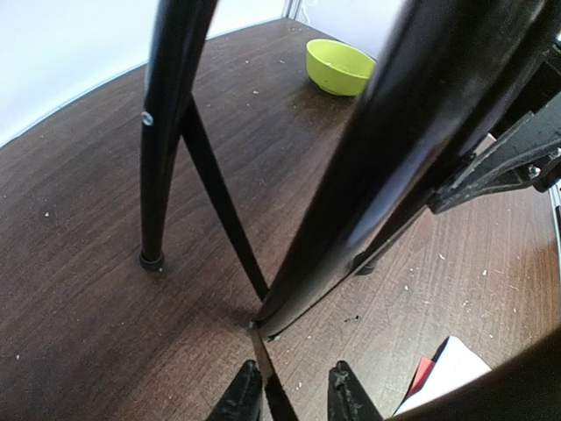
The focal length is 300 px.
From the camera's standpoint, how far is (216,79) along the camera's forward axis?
13.97 inches

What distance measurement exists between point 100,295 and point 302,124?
0.278m

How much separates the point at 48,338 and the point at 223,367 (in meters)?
0.132

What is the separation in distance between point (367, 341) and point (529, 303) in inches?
10.08

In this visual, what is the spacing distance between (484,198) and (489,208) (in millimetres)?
17

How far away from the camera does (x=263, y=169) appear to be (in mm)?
285

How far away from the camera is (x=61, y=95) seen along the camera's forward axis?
276 millimetres

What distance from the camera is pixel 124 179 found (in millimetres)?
239

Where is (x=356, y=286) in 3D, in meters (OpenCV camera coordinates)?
(0.058, 0.056, 0.240)

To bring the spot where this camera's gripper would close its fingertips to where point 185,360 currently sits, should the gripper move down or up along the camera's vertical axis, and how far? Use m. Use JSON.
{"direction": "down", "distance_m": 0.042}

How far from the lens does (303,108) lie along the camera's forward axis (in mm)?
360

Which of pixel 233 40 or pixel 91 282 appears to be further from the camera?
pixel 233 40

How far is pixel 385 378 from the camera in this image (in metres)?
0.200

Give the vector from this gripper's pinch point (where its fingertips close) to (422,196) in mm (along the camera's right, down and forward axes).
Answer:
(52, -62, 15)

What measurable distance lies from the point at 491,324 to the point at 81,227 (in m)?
0.404

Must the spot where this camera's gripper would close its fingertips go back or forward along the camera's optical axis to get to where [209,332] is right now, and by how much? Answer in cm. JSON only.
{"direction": "forward", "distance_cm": 9.8}

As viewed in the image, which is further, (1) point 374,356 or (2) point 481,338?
(2) point 481,338

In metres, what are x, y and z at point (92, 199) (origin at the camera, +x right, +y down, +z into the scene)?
(-0.171, -0.018, 0.220)

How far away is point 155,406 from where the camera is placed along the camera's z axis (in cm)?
15.3

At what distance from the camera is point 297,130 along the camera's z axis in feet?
1.088

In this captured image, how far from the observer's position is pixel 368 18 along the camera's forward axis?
1.739 ft

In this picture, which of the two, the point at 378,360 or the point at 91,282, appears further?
the point at 378,360

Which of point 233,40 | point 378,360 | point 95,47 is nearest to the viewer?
point 378,360

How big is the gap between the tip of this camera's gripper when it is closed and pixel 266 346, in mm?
109

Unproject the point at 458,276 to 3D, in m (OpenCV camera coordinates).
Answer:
(0.180, 0.060, 0.273)

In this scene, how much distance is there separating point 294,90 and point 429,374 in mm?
370

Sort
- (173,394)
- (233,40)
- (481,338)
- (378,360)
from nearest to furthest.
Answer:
(173,394)
(378,360)
(481,338)
(233,40)
